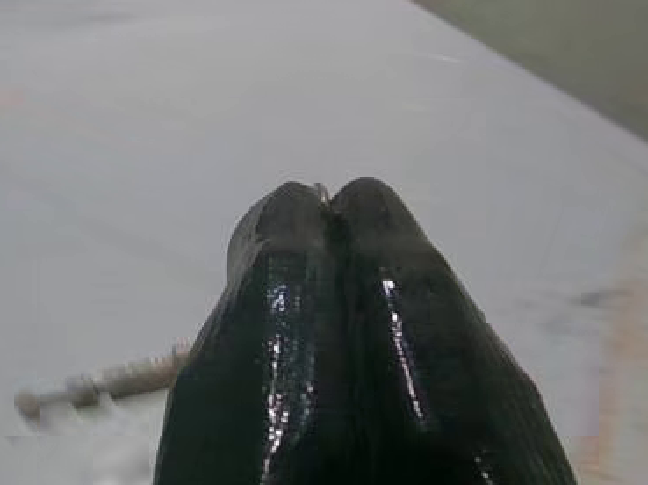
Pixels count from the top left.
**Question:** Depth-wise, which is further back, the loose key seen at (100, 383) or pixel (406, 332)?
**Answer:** It would be the loose key seen at (100, 383).

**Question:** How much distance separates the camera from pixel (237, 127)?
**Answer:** I'd estimate 42.0cm.

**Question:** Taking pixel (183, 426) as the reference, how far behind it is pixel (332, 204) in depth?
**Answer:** 3.6cm behind.

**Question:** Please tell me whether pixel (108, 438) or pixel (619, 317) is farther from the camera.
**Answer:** Probably pixel (619, 317).

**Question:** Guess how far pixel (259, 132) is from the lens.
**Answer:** 41.4cm from the camera.

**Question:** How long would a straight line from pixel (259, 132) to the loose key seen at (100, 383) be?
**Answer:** Roughly 22.0cm.

